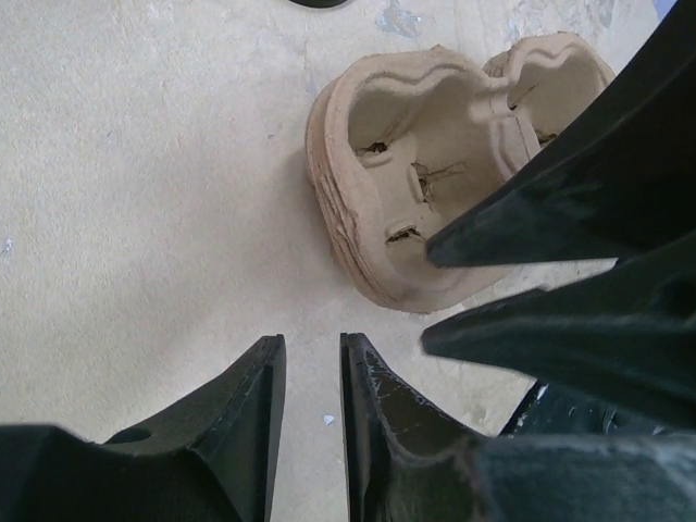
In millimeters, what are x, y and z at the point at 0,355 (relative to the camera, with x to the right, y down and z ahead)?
(-120, 33, 157)

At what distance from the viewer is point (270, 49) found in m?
0.23

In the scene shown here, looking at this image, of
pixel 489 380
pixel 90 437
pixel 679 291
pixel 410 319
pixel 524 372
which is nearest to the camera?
pixel 679 291

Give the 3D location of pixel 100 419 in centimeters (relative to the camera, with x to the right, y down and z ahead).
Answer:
(-9.3, 6.0, 17.2)

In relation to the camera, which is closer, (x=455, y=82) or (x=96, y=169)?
(x=96, y=169)

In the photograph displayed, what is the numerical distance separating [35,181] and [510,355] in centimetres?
17.5

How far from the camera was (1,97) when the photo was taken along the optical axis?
0.537 feet

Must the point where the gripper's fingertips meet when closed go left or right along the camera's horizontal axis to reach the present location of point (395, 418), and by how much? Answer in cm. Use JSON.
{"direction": "right", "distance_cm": 1.9}

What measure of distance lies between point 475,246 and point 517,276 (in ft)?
0.60

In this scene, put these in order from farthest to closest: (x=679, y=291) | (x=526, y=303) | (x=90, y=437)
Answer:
(x=90, y=437) > (x=526, y=303) > (x=679, y=291)

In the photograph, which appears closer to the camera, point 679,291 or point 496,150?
point 679,291

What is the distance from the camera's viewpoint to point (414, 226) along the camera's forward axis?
239 mm

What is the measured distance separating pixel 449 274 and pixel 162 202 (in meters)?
0.12

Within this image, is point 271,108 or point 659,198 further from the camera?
point 271,108

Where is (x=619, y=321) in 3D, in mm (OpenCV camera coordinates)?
(60, 13, 104)

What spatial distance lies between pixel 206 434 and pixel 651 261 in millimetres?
92

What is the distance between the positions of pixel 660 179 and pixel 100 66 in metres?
0.20

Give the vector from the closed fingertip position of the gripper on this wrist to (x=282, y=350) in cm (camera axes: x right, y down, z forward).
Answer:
(-0.8, -0.1, -1.5)

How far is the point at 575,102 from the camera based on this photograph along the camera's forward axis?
267 mm

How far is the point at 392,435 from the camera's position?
74mm

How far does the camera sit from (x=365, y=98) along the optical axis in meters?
0.19

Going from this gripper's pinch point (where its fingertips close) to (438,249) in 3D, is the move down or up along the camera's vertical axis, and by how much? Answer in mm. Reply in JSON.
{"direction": "up", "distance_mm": 30}

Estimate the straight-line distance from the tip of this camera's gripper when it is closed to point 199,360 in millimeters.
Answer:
72

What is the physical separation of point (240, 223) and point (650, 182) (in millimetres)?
155

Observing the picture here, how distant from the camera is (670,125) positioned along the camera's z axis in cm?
10.8

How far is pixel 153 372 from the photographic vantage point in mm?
184

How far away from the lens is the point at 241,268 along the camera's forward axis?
20.9cm
